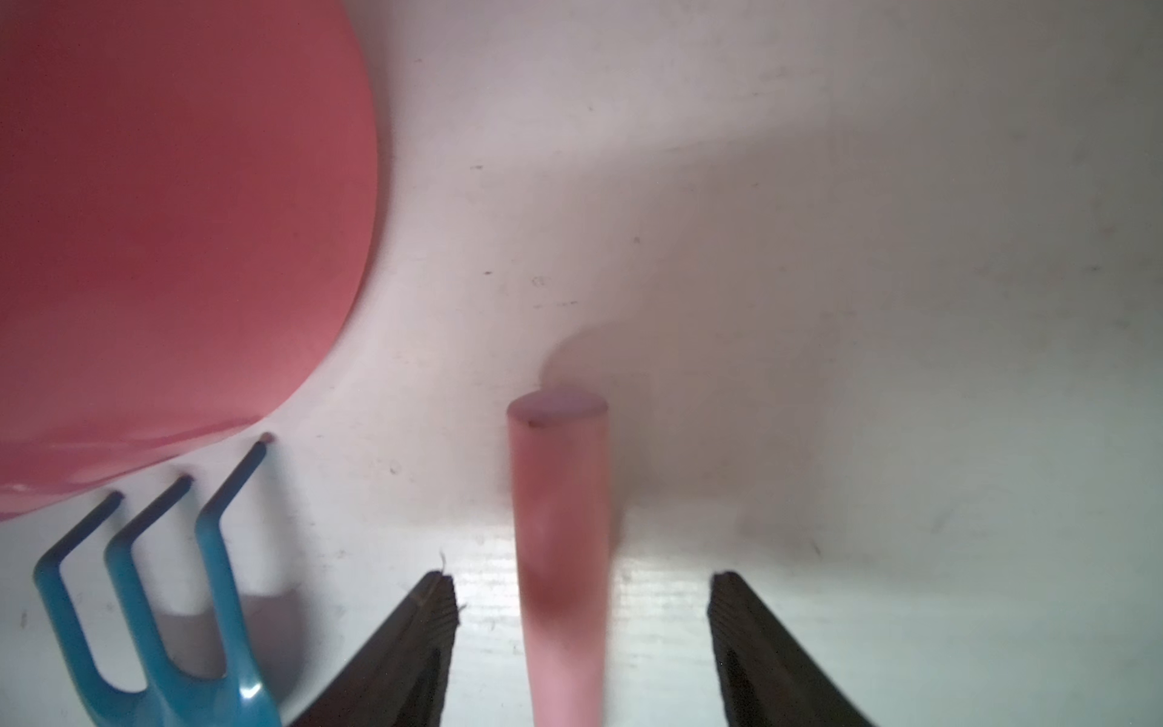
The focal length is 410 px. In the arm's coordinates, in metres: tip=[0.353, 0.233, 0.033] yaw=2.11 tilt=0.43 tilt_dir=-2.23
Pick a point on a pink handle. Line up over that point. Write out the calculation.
Pink handle: at (559, 503)
Spot straight below the gripper: (586, 589)
Gap right in the picture ≈ -0.006 m
Gap up in the picture ≈ 0.020 m
Picture right, in the arm's axes = (cos(yaw), sin(yaw)) = (cos(2.11), sin(2.11)) = (-0.513, 0.858)
Picture up, in the arm's axes = (-sin(yaw), cos(yaw)) = (-0.858, -0.513)
Move = gap right · picture right + gap up · picture up = -0.006 · (-0.513, 0.858) + 0.020 · (-0.858, -0.513) = (-0.014, -0.015) m
Goal = tip + move = (0.353, 0.233) + (-0.014, -0.015) = (0.339, 0.218) m
Distance to move = √((-0.014)² + (-0.015)²) = 0.021 m
Lined up before the move (within 0.02 m)? 0.021 ≥ 0.02, so no
